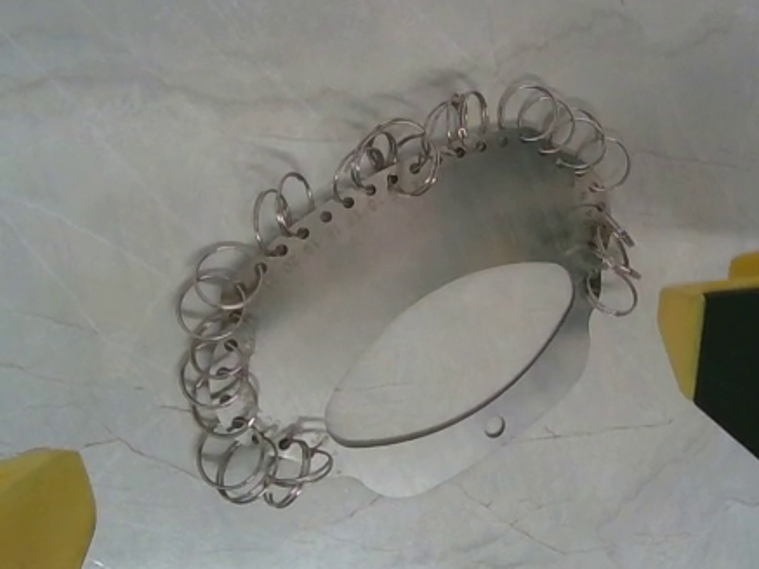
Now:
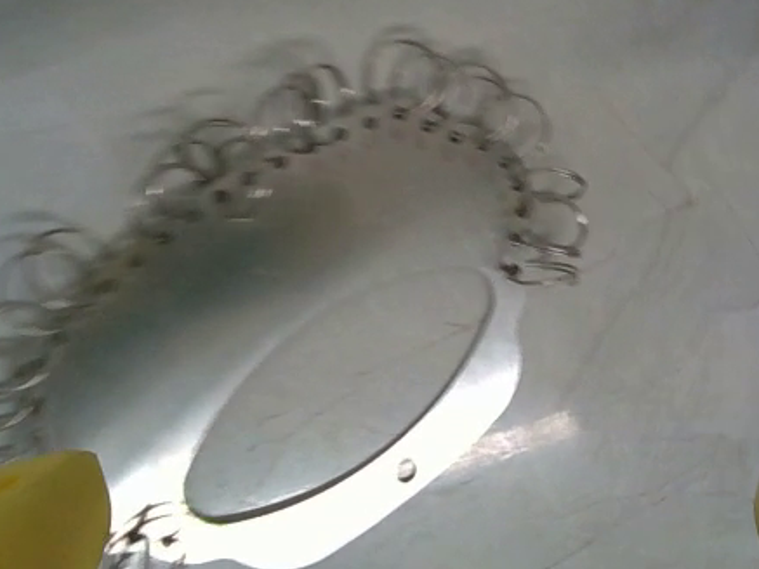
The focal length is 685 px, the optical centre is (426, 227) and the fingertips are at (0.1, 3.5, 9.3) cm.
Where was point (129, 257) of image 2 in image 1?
[324, 213]
